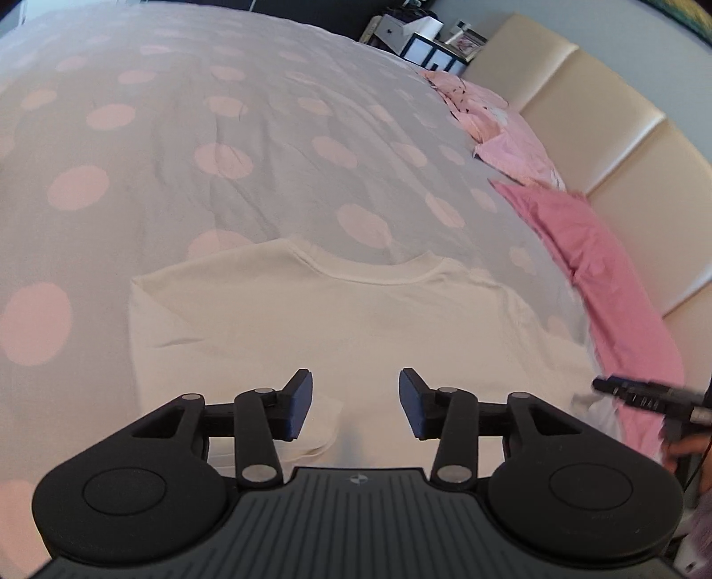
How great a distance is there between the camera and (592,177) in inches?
34.13

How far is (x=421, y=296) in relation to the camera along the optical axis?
0.360 metres

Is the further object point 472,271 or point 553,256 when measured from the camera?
point 553,256

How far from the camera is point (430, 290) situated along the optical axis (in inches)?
14.72

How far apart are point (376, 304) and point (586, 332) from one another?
0.469 meters

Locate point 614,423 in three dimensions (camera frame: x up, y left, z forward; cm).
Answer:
(-22.3, -45.4, 43.4)

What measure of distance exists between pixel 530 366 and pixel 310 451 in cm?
31.1

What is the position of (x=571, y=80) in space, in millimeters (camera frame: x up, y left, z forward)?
(814, -795, 863)

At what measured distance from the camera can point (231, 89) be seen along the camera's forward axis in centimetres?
44.8

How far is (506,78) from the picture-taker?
3.664ft

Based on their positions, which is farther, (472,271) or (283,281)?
(472,271)

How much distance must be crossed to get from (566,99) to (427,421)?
134.2cm

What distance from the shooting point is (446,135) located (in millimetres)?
761

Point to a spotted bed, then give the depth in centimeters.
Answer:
(249, 147), 38.0 centimeters

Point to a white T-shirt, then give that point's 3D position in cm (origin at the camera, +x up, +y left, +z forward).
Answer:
[337, 321], at (-2.0, 1.8, 29.3)

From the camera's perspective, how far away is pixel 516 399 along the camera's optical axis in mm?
91

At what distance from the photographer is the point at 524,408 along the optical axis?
8.5cm

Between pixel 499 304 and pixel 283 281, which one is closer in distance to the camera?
pixel 283 281

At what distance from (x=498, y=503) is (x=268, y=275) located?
0.861 feet
